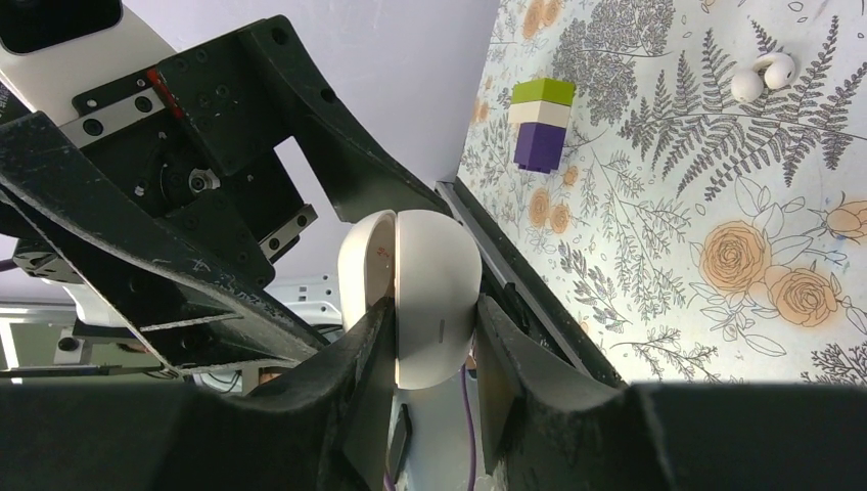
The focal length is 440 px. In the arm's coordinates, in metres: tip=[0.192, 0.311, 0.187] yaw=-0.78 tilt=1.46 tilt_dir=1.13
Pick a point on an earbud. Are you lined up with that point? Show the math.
Earbud: pixel (778, 63)
Spot straight below the gripper: (811, 328)
Offset right in the picture ≈ 0.026 m (as if seen from straight overhead; perspective puts the point's pixel left of the landing spot)
Offset up in the picture ≈ 0.126 m
Picture right, in the arm's axes = (cos(yaw), sin(yaw)) = (cos(-0.78), sin(-0.78)) = (0.711, -0.703)
Picture up, in the arm's axes = (-sin(yaw), cos(yaw)) = (0.703, 0.711)
Move = offset right × picture right + offset up × picture up = 0.026 × (0.711, -0.703) + 0.126 × (0.703, 0.711) = (0.107, 0.071) m
Target = tip + move = (0.192, 0.311) + (0.107, 0.071) = (0.299, 0.382) m
Length of the move = √(0.107² + 0.071²) = 0.128 m
Lined up (within 0.02 m)? 0.128 ≥ 0.02, so no
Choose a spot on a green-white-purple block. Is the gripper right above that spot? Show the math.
Green-white-purple block: pixel (540, 137)
Spot straight below the gripper: (811, 328)
Offset right in the picture ≈ -0.161 m
Offset up in the picture ≈ 0.198 m
Picture right, in the arm's axes = (cos(yaw), sin(yaw)) = (cos(-0.78), sin(-0.78)) = (0.711, -0.703)
Picture up, in the arm's axes = (-sin(yaw), cos(yaw)) = (0.703, 0.711)
Move = offset right × picture right + offset up × picture up = -0.161 × (0.711, -0.703) + 0.198 × (0.703, 0.711) = (0.025, 0.254) m
Target = tip + move = (0.192, 0.311) + (0.025, 0.254) = (0.217, 0.565) m
Length of the move = √(0.025² + 0.254²) = 0.255 m
Lined up (within 0.02 m)? 0.255 ≥ 0.02, so no
